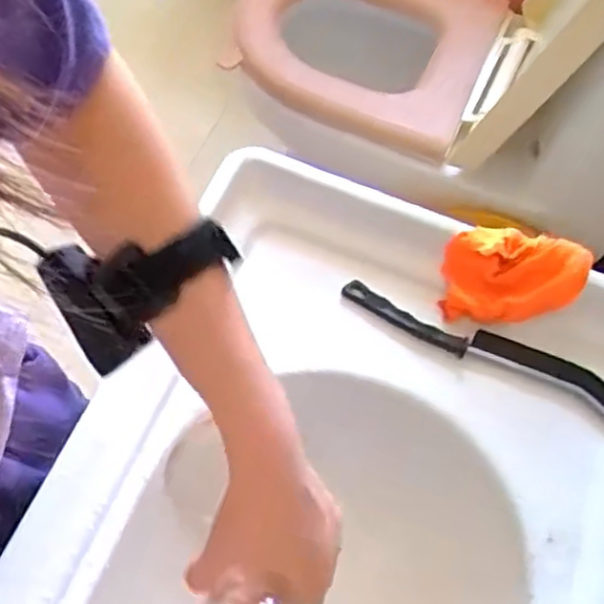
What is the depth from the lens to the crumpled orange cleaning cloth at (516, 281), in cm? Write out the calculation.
Opposite edges: (440, 271), (588, 280)
Actual size across the line of sight ~ 11.7 cm
Size in pixels = sqrt((588 - 440)**2 + (280 - 271)**2) = 148 px
Focal length ~ 720 px
Distance from the camera = focal length * actual size / size in pixels = 720 * 11.7 / 148 = 56.9 cm
